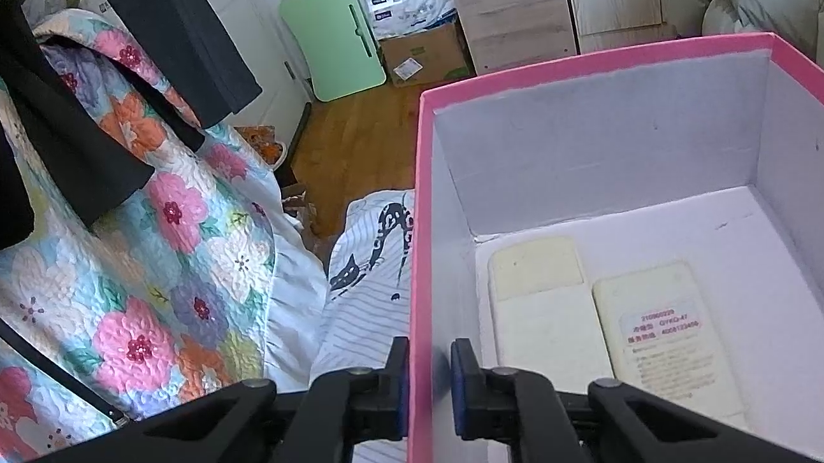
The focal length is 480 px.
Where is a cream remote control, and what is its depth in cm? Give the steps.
Location: (543, 306)
Edge pixels: (495, 330), (595, 308)
Span in pixels = √((595 - 495)² + (330 - 308)²) = 102 px
True span ≈ 5.1 cm
Depth = focal length · true span / span in pixels = 480 · 5.1 / 102 = 24.0 cm
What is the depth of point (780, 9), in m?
0.625
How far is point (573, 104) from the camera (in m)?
0.226
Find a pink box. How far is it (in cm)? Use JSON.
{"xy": [635, 139], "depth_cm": 24.0}
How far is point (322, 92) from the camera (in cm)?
232.6
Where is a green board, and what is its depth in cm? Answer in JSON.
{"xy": [324, 16], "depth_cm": 204.8}
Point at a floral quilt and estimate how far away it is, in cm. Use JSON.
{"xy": [150, 303], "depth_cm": 69.2}
